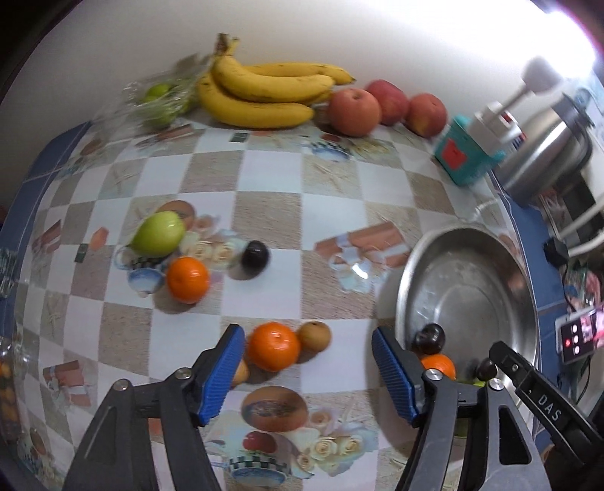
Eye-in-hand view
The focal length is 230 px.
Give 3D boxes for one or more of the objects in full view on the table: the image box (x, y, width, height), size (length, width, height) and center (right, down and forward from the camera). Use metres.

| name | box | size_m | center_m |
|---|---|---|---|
| green pear | [129, 211, 57, 47] | [0.051, 0.036, 0.033] | [-0.127, -0.006, 0.182] |

